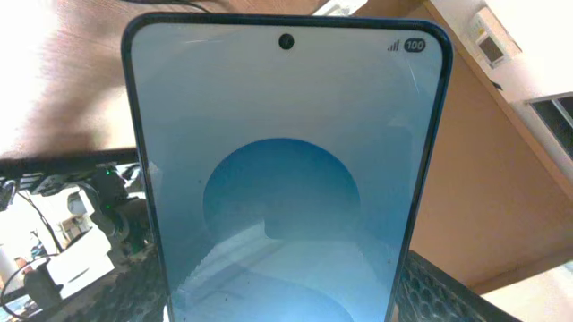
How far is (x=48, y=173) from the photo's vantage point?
0.465m

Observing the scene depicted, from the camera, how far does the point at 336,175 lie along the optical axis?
7.6cm

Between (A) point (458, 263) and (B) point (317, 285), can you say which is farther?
(A) point (458, 263)

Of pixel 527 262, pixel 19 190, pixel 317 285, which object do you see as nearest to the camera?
pixel 317 285

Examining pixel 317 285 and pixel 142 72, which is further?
pixel 317 285

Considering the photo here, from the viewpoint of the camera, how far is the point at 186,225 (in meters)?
0.081

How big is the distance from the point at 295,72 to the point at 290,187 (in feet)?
0.097

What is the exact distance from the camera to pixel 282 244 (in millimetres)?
84

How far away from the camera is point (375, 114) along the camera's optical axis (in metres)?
0.070

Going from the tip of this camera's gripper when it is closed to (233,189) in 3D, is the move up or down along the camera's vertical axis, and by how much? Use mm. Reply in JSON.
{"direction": "up", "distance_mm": 26}

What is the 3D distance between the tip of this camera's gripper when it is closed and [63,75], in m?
0.357

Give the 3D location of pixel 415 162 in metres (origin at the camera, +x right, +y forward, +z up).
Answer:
(0.033, 0.074, 0.000)

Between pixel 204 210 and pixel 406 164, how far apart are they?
2.16 inches

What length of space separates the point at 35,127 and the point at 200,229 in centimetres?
41.8

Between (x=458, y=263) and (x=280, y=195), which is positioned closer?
(x=280, y=195)

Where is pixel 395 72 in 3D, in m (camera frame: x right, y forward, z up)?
(0.025, 0.066, 0.020)

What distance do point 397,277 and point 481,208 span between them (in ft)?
2.877

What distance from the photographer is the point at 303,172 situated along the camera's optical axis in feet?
0.249

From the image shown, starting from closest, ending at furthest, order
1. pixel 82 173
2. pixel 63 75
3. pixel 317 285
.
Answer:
pixel 317 285 < pixel 63 75 < pixel 82 173

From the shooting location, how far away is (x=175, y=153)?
0.074 metres

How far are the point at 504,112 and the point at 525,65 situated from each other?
0.179 m

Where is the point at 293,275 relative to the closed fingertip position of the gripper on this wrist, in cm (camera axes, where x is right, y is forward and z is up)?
(0.3, -0.8, 0.0)

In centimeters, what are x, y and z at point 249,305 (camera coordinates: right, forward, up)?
(-1.2, 9.2, -4.6)

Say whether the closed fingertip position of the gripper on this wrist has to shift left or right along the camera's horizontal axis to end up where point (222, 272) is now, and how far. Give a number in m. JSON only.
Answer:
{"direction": "left", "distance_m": 0.018}

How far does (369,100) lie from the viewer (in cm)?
6.8

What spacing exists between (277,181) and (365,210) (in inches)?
1.00

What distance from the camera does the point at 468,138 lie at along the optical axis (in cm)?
79.7
